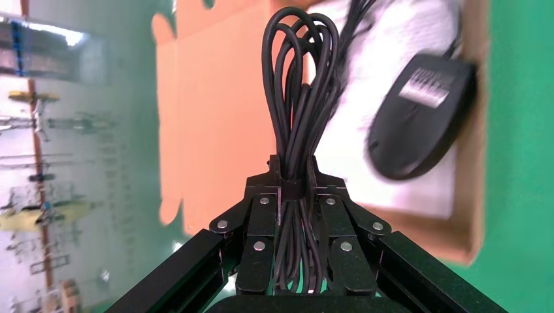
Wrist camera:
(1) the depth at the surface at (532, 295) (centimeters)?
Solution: 19.5 centimeters.
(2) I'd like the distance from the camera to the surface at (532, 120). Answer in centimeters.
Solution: 18.6 centimeters.
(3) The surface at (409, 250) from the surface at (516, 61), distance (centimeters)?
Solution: 17.6 centimeters.
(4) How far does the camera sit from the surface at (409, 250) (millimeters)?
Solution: 96 millimeters.
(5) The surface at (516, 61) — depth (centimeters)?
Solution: 18.8 centimeters.
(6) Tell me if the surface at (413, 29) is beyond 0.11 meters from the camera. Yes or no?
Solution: Yes.
